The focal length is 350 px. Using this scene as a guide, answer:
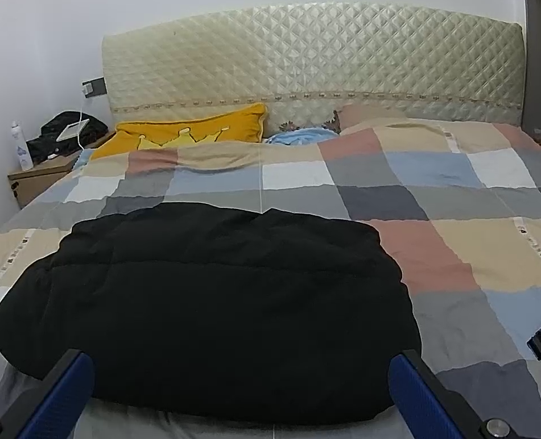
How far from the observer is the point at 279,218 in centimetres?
48.0

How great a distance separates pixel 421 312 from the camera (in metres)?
0.480

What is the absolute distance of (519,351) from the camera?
387 millimetres

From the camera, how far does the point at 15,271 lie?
641 millimetres

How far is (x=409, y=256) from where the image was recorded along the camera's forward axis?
60.5cm

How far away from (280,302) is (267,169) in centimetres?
67.5

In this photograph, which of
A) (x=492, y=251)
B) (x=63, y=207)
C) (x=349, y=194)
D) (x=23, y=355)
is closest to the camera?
(x=23, y=355)

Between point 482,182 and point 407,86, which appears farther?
point 407,86

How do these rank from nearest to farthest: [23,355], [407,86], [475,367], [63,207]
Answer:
[23,355] → [475,367] → [63,207] → [407,86]

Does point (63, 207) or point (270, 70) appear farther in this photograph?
point (270, 70)

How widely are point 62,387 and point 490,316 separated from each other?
0.564 metres

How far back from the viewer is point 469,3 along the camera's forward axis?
1032mm

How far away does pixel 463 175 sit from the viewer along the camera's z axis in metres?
0.867

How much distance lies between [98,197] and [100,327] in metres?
0.709

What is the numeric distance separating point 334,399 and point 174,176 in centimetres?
82.8

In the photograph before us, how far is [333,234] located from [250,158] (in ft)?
2.049

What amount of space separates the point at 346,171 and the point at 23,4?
1.720 meters

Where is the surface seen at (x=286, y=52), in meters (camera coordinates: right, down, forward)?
(0.069, -0.623, 1.202)

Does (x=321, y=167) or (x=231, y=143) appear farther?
(x=231, y=143)

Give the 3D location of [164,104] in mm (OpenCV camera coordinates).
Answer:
(-428, -483, 1347)

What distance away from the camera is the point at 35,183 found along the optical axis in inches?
50.05

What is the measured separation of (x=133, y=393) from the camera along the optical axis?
32.1 cm

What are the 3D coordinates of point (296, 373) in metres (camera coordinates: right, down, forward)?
(0.027, 0.149, 0.318)
